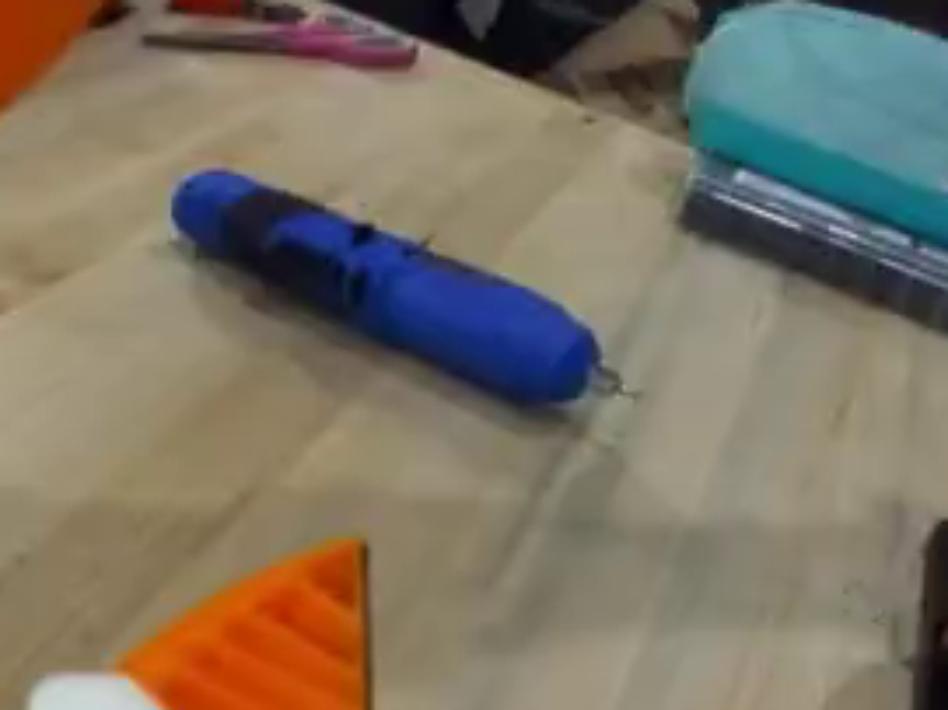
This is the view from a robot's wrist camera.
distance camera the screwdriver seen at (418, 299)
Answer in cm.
54.7 centimeters
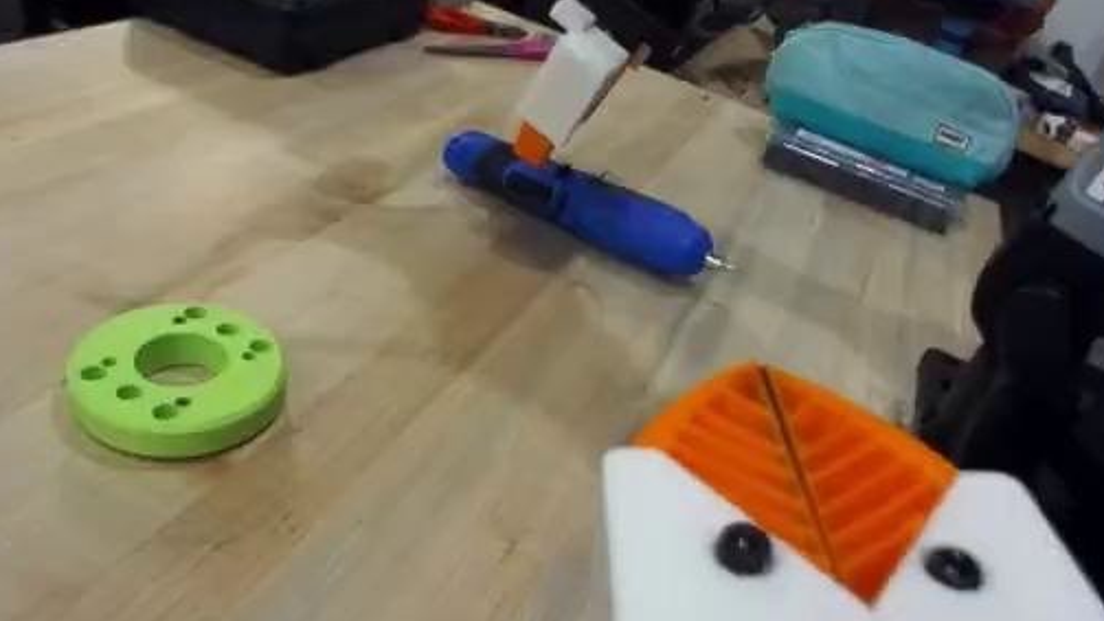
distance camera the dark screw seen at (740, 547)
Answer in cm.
10.9 centimeters
